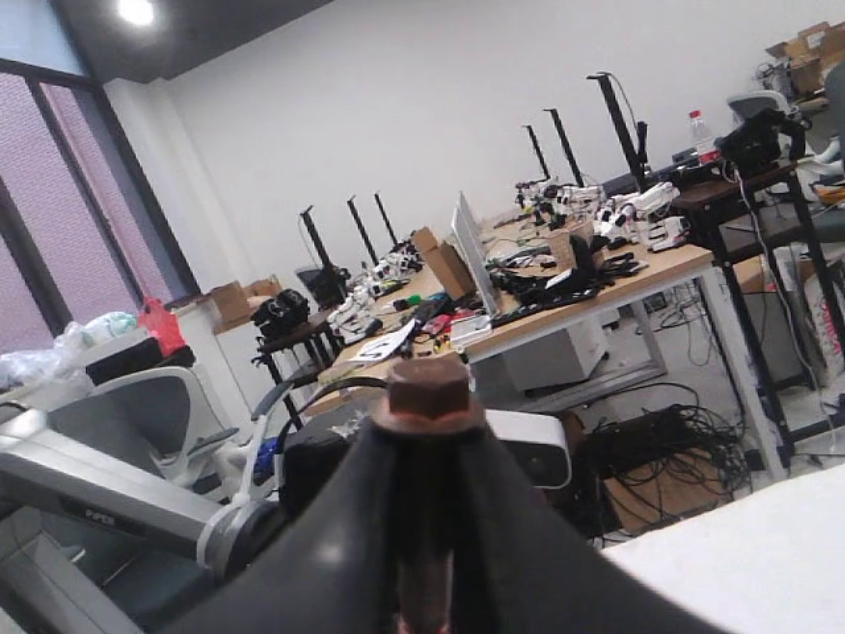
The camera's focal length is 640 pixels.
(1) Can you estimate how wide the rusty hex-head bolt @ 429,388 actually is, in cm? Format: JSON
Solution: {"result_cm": 1.3}
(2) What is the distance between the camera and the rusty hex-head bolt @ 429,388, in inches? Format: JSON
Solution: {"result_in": 4.0}
